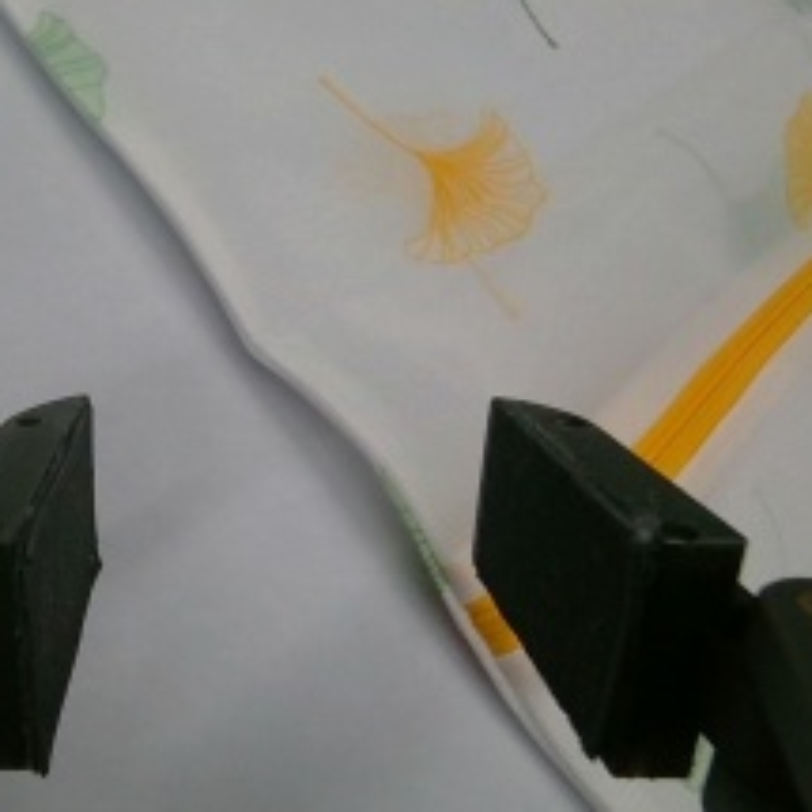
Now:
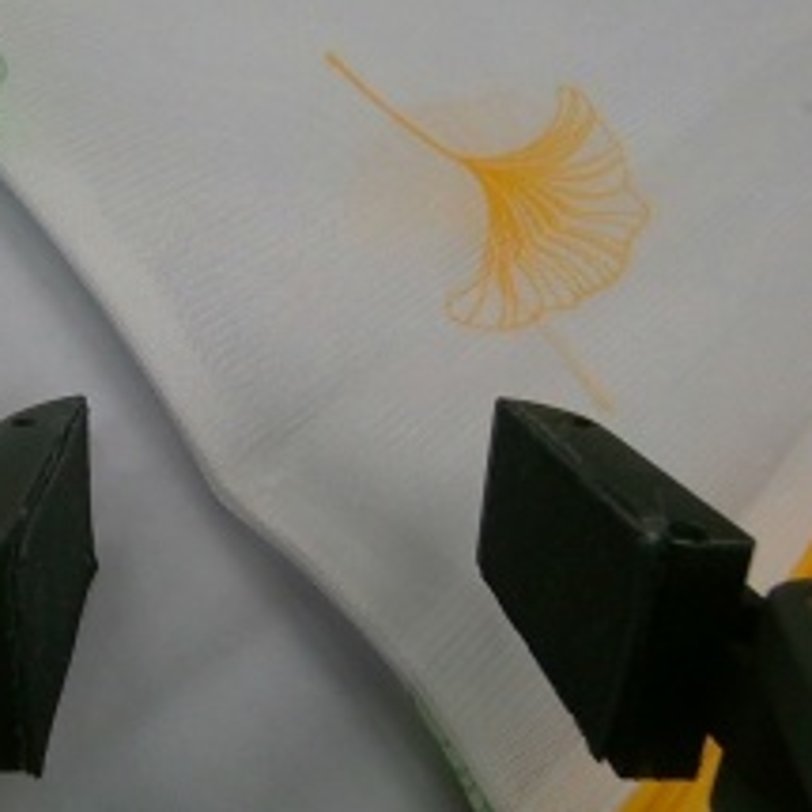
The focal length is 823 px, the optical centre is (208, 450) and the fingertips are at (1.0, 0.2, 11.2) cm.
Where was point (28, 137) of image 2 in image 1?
[122, 114]
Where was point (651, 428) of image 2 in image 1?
[546, 332]
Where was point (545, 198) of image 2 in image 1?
[473, 182]
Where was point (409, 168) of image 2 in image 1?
[378, 155]
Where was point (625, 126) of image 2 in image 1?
[530, 139]
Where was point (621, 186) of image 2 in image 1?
[527, 178]
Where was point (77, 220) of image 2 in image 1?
[154, 169]
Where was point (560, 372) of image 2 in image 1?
[482, 291]
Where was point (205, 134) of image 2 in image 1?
[239, 121]
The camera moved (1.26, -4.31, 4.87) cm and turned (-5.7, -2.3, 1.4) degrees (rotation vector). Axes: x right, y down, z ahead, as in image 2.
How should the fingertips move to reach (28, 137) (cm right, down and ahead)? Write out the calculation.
Same point in image 1: (122, 114)
Lens distortion: small
With the camera's turn undone = (122, 114) rotated by (5.7, 2.3, -1.4) degrees = (142, 18)
Shift in y = 18 - 137 = -119 px
Pixels from centre = 18 - 450 = -432 px
Depth = (focal length * move down - pixels from centre * move ahead) / shift = (823 * (-4.31) - (-432) * 4.87) / (-119) = (-3547.13 - (-2103.84)) / (-119) = -1443.29 / (-119) = 12.1 cm
Right of the camera = (x - centre x) * depth / focal length = (28 - 208) * 12.1 / 823 = -2.6 cm
Down from the camera = (y - centre y) * depth / focal length = (137 - 450) * 12.1 / 823 = -4.6 cm
From the fingertips = (right, down, depth) - fingertips = (-2.6, -4.6, 12.1) - (1.0, 0.2, 11.2) = (-3.6, -4.8, 0.9) cm
Would the fingertips close on that exact spot? no
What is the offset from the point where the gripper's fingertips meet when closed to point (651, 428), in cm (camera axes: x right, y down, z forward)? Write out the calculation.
Same point in image 1: (546, 332)
Lens distortion: small
With the camera's turn undone = (546, 332) rotated by (5.7, 2.3, -1.4) degrees = (589, 235)
Shift in y = 235 - 428 = -193 px
Pixels from centre = 235 - 450 = -215 px
Depth = (focal length * move down - pixels from centre * move ahead) / shift = (823 * (-4.31) - (-215) * 4.87) / (-193) = (-3547.13 - (-1047.05)) / (-193) = -2500.08 / (-193) = 13.0 cm
Right of the camera = (x - centre x) * depth / focal length = (651 - 208) * 13.0 / 823 = 7.0 cm
Down from the camera = (y - centre y) * depth / focal length = (428 - 450) * 13.0 / 823 = -0.3 cm
From the fingertips = (right, down, depth) - fingertips = (7.0, -0.3, 13.0) - (1.0, 0.2, 11.2) = (6.0, -0.5, 1.8) cm
Would the fingertips close on that exact spot? no
